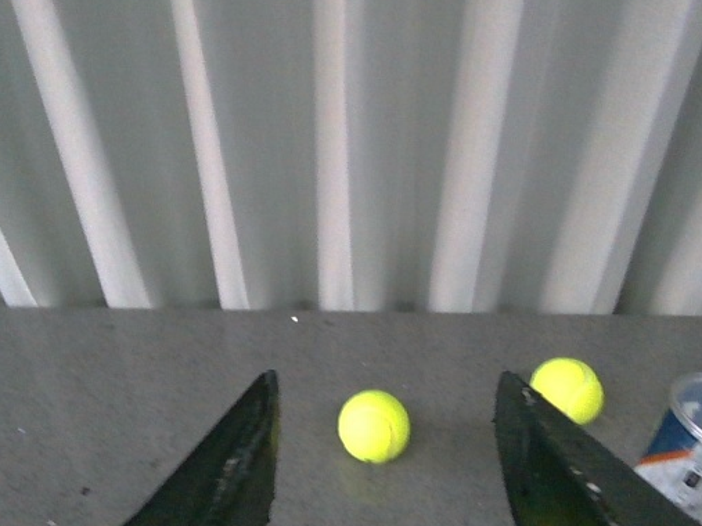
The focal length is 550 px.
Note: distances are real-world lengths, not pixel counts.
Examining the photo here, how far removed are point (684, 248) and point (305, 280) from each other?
1.560 ft

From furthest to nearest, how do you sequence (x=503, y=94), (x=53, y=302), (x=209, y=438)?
(x=53, y=302) → (x=503, y=94) → (x=209, y=438)

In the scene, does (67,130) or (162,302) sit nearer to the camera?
(67,130)

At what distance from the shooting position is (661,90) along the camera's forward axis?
56.8cm

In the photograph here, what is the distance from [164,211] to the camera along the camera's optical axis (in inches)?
27.29

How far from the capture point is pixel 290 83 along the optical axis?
0.589 metres

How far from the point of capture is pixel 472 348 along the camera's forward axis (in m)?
0.692

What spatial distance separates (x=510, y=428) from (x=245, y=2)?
55.1 cm

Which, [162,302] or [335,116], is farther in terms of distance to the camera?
[162,302]

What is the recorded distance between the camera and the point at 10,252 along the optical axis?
672mm

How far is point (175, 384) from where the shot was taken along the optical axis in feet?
2.060

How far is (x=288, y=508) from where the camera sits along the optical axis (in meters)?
0.490

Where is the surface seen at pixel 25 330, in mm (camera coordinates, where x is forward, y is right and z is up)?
(708, -430, -89)

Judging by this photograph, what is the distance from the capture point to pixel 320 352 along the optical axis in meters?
0.681

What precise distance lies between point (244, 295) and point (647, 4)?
53.7 centimetres

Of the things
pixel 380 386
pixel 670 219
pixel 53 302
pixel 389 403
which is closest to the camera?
pixel 389 403

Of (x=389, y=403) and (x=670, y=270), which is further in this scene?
(x=670, y=270)

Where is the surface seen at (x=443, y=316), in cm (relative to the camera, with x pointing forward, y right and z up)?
(74.9, 12.4, -7.2)

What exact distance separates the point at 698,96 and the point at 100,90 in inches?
25.24

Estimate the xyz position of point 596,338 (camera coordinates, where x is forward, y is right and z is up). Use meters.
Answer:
(0.712, 0.312, -0.097)

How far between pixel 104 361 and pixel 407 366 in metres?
0.368

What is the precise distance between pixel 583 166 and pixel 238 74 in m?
0.400

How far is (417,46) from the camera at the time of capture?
1.888 feet
